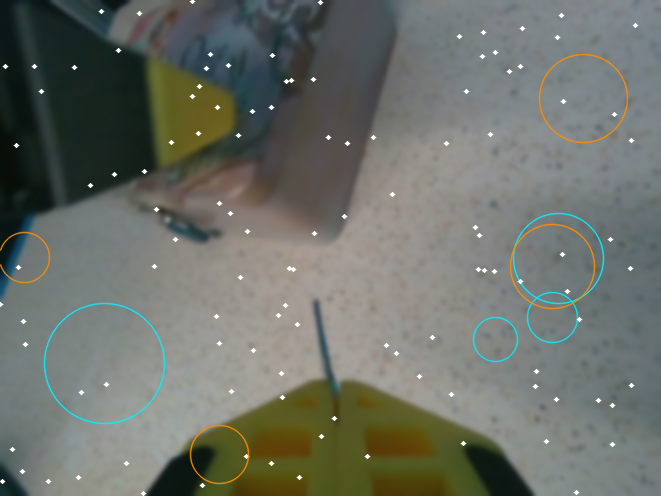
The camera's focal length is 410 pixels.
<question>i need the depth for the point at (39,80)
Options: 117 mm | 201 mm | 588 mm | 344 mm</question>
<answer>117 mm</answer>
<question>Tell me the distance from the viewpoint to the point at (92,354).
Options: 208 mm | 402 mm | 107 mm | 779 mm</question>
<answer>402 mm</answer>
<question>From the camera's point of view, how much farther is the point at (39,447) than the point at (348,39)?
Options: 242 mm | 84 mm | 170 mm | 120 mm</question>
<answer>170 mm</answer>
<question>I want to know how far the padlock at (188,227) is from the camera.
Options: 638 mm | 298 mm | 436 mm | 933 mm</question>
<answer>298 mm</answer>
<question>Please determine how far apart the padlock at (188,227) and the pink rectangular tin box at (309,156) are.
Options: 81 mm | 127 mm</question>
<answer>127 mm</answer>
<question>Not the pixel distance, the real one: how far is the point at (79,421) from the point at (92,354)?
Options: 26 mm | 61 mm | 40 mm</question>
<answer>61 mm</answer>
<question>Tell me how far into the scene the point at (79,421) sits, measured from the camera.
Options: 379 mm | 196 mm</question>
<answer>379 mm</answer>
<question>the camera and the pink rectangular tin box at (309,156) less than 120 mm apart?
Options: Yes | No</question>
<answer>No</answer>
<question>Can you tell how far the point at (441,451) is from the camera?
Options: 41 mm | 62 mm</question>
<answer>62 mm</answer>
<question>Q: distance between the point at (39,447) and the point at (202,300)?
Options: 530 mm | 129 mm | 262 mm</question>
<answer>262 mm</answer>
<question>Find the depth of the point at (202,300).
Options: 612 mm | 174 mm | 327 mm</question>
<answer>327 mm</answer>
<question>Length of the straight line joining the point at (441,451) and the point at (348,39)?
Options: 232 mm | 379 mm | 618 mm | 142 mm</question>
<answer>232 mm</answer>
